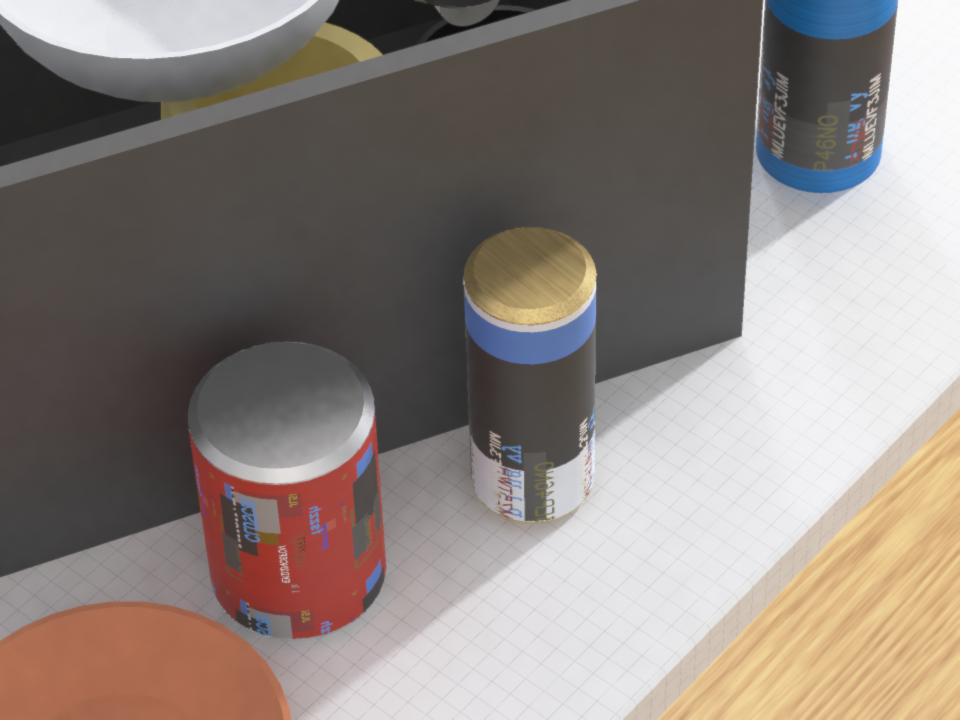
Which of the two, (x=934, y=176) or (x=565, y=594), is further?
(x=934, y=176)

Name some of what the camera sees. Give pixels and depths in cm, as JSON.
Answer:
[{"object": "can", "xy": [289, 489], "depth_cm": 117.1}]

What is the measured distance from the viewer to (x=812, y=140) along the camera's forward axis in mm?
1391

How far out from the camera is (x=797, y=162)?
4.608 feet

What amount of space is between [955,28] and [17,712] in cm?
58.8

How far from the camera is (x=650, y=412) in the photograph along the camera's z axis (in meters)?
1.328

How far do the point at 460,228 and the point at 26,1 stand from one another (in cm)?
20.6

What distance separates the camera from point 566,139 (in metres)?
1.220

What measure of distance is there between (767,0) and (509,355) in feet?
0.826

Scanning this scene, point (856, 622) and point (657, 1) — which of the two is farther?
point (856, 622)

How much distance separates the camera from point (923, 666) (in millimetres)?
2223

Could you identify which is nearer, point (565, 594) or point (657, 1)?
point (657, 1)

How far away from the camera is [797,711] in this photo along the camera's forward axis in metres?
2.198

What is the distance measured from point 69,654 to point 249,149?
228mm

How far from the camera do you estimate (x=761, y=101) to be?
1404mm

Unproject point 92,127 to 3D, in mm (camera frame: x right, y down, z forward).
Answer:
(-187, -112, 1452)

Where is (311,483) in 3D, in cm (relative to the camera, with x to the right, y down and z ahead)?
(-6.6, 4.8, 117.2)

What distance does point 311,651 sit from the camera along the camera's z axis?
124.5cm
